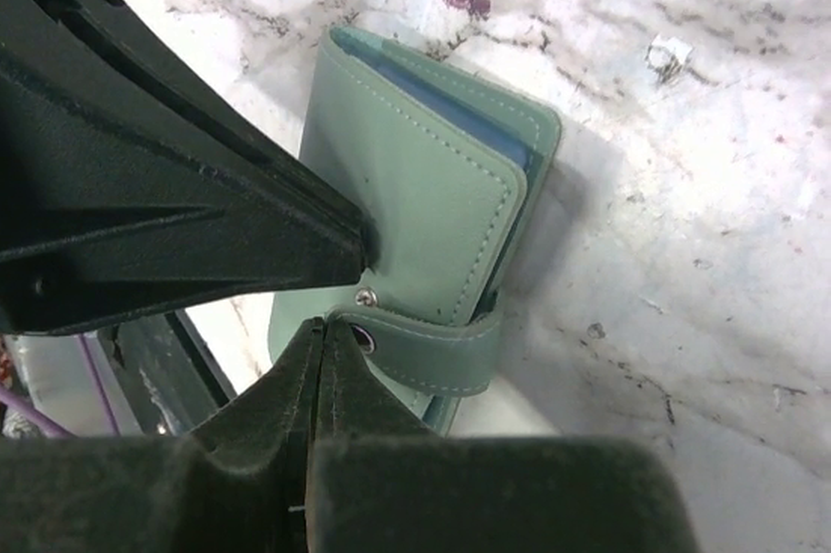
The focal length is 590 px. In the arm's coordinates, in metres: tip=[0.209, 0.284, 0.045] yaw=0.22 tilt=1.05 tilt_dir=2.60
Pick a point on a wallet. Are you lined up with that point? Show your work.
Wallet: pixel (441, 154)
Where the gripper would land if it went straight down: (423, 308)
Offset right in the image: about 0.028 m
Offset up in the image: about 0.045 m
Image right, in the arm's axes = (cos(yaw), sin(yaw)) = (cos(0.22), sin(0.22)) = (0.976, 0.218)
Image up, in the arm's axes = (-sin(yaw), cos(yaw)) = (-0.218, 0.976)
Move = offset right * image right + offset up * image up = 0.028 * (0.976, 0.218) + 0.045 * (-0.218, 0.976) = (0.018, 0.050) m
New position = tip + move = (0.209, 0.284) + (0.018, 0.050) = (0.227, 0.334) m
Length of the move = sqrt(0.018^2 + 0.050^2) = 0.053 m
Lined up (within 0.02 m)? 0.053 >= 0.02, so no
